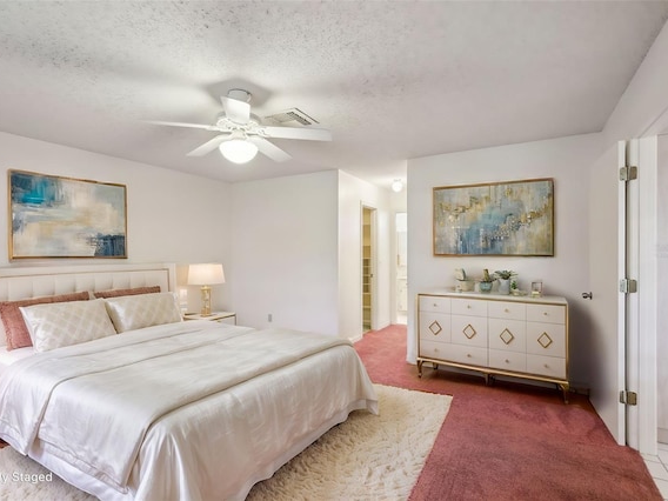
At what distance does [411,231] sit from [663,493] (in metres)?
2.89

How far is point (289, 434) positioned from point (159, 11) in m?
2.31

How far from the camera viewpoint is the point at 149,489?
1.47m

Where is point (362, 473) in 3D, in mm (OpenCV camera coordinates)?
(168, 1333, 2152)

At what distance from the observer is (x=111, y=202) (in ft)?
12.7

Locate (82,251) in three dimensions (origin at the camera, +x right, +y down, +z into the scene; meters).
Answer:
(-2.61, 0.01, 3.63)

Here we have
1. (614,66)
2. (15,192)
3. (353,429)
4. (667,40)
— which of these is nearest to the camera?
(667,40)

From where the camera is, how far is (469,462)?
230cm

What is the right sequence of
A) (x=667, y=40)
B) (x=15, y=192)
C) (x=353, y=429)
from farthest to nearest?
(x=15, y=192) → (x=353, y=429) → (x=667, y=40)

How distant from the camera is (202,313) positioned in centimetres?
463

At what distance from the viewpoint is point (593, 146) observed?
342 centimetres

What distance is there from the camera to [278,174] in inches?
196

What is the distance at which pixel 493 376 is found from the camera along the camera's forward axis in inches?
150

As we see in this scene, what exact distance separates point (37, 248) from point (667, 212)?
16.8 ft

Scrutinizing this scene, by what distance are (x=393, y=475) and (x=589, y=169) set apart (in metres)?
3.13

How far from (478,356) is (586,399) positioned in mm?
955

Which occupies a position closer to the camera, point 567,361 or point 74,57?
point 74,57

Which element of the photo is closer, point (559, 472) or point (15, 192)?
point (559, 472)

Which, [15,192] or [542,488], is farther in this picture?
[15,192]

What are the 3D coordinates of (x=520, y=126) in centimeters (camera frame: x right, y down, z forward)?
(163, -109, 321)

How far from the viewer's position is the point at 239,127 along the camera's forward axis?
235cm

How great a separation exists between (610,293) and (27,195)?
194 inches

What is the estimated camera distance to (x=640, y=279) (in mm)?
2423
